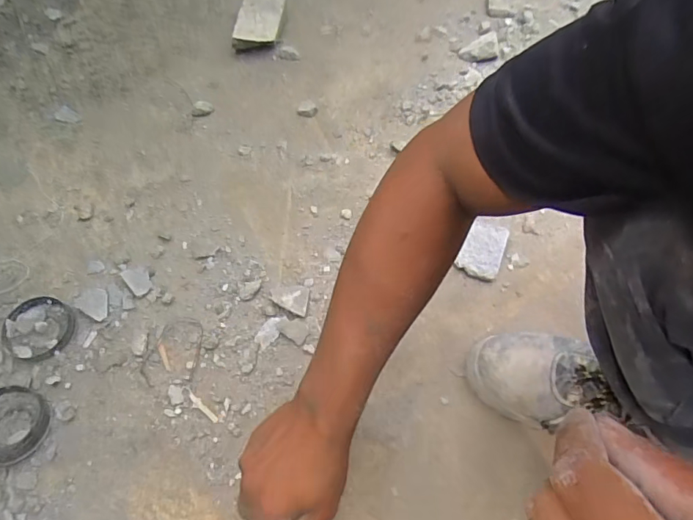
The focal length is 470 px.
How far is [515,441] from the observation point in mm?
535

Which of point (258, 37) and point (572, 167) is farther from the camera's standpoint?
point (258, 37)

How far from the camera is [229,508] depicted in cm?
48.7

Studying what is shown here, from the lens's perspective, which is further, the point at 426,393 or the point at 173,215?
the point at 173,215

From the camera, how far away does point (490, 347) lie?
542mm

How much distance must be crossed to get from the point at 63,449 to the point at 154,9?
91.5 centimetres

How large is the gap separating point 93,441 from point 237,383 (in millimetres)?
174

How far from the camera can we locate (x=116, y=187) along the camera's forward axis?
73.1cm

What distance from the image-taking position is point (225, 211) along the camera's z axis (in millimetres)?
706

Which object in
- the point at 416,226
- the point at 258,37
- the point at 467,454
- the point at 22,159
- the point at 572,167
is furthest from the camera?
the point at 258,37

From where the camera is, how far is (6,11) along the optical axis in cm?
103.0

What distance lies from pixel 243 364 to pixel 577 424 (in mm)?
444

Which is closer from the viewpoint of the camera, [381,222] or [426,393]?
[381,222]

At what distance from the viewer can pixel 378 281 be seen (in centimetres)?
32.7

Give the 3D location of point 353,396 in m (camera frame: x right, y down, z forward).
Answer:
(0.005, 0.101, 0.342)

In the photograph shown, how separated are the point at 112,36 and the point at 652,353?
107.7 centimetres

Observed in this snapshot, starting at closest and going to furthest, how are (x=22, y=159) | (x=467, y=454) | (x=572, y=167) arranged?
(x=572, y=167), (x=467, y=454), (x=22, y=159)

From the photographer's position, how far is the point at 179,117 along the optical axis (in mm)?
821

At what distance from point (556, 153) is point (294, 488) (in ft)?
0.90

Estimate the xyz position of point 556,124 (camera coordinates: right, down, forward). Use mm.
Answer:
(97, -63, 228)

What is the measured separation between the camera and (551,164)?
0.23m

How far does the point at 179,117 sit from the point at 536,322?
664mm

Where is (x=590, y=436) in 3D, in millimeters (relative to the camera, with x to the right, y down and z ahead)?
(92, 67, 178)
